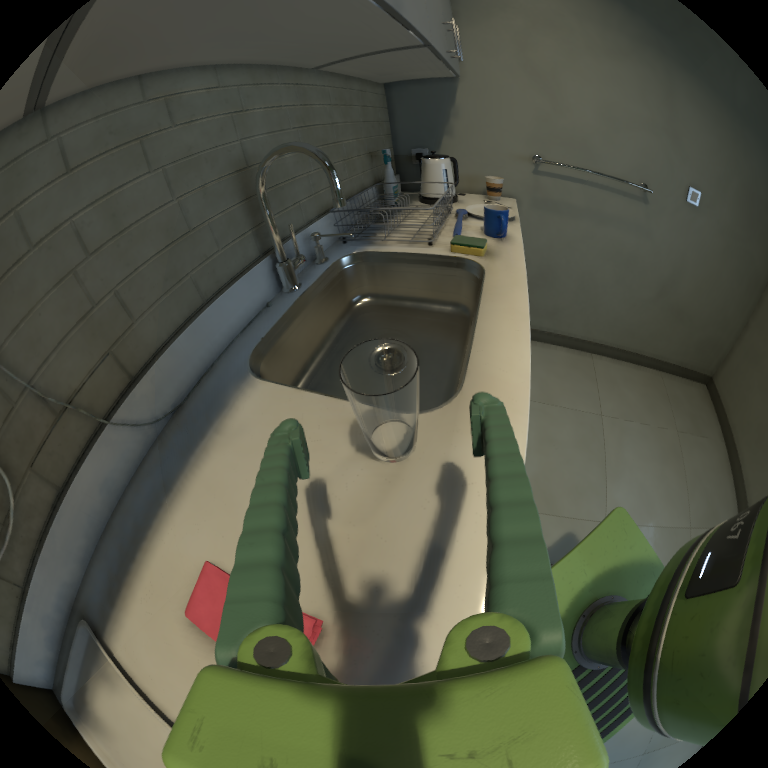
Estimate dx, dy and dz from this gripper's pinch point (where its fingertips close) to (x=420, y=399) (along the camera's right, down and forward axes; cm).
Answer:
(7.6, -0.4, 39.4)

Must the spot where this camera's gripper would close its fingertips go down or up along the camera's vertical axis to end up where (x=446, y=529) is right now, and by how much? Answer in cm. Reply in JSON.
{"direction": "down", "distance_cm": 12.7}

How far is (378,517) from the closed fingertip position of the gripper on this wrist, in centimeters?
14.5

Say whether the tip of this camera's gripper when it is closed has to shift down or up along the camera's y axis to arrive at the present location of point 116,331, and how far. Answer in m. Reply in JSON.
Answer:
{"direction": "up", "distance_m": 0.124}

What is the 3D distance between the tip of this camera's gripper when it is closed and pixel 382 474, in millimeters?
142

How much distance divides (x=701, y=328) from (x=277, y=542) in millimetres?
2323

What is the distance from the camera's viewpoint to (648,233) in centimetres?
91.1

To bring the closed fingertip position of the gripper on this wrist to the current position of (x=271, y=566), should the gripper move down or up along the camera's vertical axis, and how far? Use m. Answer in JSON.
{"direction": "down", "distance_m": 0.021}

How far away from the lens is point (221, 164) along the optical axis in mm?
423

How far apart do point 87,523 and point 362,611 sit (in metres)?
0.490

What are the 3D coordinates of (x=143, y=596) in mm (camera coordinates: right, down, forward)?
(-350, 309, 237)

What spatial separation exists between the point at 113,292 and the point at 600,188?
5.819ft

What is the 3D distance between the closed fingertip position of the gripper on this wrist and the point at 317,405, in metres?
0.231

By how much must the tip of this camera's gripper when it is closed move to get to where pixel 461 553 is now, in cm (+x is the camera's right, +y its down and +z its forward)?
(8.2, 14.8, 4.3)

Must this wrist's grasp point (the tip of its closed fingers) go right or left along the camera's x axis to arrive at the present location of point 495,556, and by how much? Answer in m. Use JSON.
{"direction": "right", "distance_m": 0.029}

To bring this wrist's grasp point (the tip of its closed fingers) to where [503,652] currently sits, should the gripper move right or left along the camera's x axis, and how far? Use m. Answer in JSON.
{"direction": "right", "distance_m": 0.020}

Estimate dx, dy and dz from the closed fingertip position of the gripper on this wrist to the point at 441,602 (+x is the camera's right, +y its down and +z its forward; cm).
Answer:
(5.7, 19.1, 1.0)

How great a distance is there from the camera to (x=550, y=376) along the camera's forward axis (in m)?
1.525

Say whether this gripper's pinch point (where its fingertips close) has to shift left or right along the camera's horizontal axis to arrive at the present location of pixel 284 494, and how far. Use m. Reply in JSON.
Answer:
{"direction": "left", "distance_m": 0.050}

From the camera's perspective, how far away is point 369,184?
3.388 ft
